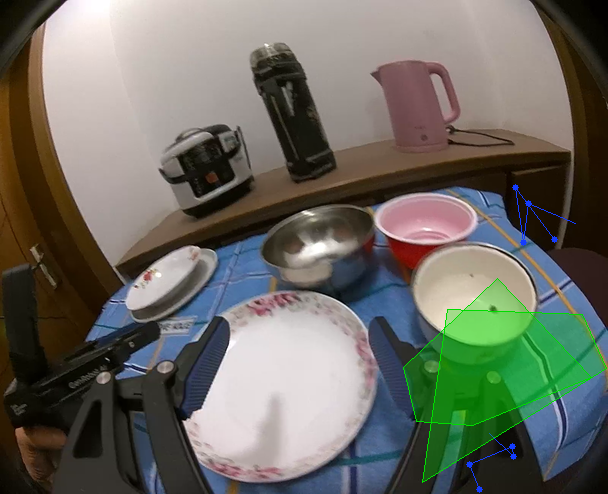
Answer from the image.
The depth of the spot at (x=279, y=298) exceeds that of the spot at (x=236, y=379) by 1.7 inches.
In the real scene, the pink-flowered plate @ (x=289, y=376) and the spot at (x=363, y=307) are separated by 3.7 inches, point to point.
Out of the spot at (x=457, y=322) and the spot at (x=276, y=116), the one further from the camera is the spot at (x=276, y=116).
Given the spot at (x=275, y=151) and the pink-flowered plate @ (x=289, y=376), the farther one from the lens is the spot at (x=275, y=151).
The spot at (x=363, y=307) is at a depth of 8.5 inches.
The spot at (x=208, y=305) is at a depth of 11.9 inches.
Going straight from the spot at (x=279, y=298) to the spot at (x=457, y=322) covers 6.7 inches.
